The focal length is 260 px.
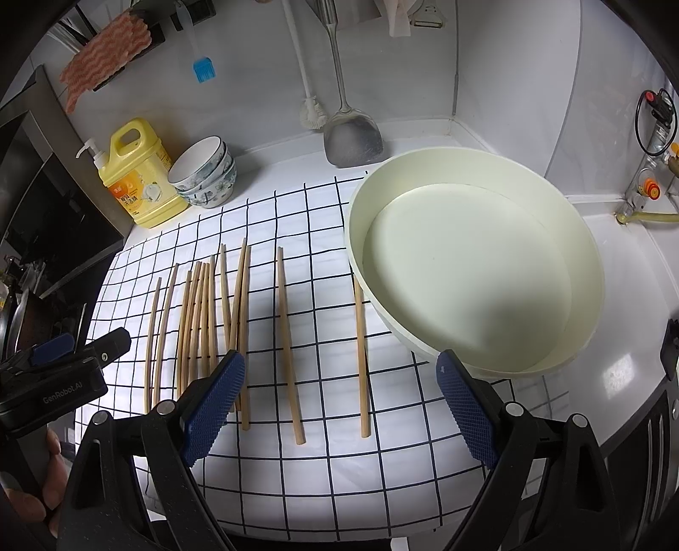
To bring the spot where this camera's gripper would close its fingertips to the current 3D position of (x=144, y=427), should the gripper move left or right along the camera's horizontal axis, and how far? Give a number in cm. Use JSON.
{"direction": "left", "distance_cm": 6.3}

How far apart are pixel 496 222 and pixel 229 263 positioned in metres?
0.36

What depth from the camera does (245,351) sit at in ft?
0.90

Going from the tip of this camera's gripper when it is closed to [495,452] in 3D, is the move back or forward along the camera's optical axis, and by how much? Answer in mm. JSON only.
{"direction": "back", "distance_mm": 73}

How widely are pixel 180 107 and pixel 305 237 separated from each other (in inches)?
13.79

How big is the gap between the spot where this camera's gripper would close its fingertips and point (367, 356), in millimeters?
131

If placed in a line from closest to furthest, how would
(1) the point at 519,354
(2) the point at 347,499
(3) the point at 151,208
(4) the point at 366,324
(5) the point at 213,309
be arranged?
(2) the point at 347,499
(1) the point at 519,354
(4) the point at 366,324
(5) the point at 213,309
(3) the point at 151,208

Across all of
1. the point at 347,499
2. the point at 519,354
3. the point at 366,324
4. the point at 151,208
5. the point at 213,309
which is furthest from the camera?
the point at 151,208

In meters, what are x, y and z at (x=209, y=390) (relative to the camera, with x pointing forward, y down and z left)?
(0.082, 0.037, 0.048)

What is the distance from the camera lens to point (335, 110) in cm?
38.8

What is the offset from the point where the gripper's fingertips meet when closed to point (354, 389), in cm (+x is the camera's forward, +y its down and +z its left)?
(10.9, 6.0, -1.2)

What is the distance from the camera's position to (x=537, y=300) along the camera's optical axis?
0.737 feet

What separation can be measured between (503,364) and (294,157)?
481mm

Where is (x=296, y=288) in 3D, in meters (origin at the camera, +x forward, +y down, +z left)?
(0.305, 0.000, 0.051)

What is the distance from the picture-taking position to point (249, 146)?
16.87 inches

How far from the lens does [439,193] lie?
31.8 centimetres

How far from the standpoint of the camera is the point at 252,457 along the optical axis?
0.696 feet

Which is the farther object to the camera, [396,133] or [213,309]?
[396,133]

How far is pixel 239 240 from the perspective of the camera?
14.24 inches

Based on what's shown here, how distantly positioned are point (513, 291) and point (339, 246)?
0.21m

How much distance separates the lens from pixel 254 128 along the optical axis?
0.40 metres

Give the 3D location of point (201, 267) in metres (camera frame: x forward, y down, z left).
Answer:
(0.349, -0.032, 0.207)

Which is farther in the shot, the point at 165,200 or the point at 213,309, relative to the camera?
the point at 165,200

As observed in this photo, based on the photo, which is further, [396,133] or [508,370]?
[396,133]

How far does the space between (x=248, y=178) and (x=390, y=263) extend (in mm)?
344

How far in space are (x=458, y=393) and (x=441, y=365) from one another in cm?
2.0

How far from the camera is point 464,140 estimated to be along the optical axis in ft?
1.32
